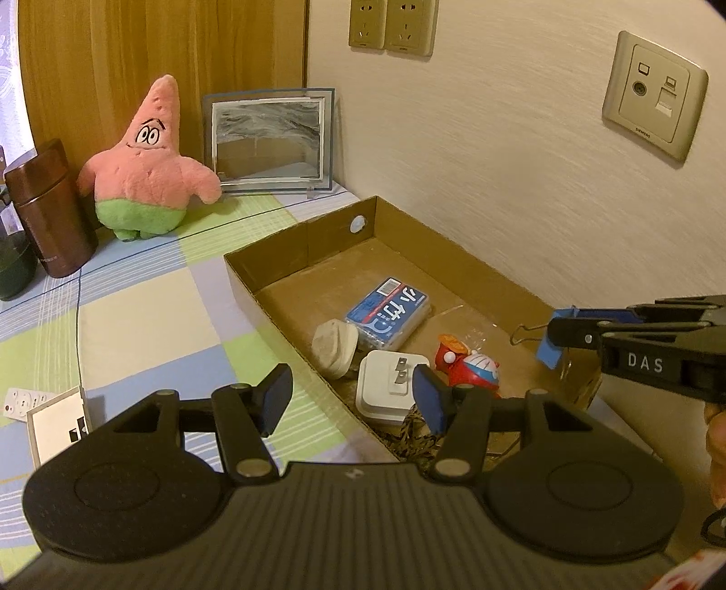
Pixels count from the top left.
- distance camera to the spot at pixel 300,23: 463 millimeters.
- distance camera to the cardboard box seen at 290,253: 379 millimeters.
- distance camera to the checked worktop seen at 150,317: 340 millimeters.
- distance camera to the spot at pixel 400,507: 50 millimeters.
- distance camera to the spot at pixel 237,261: 333 millimeters.
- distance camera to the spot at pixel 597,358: 256 millimeters.
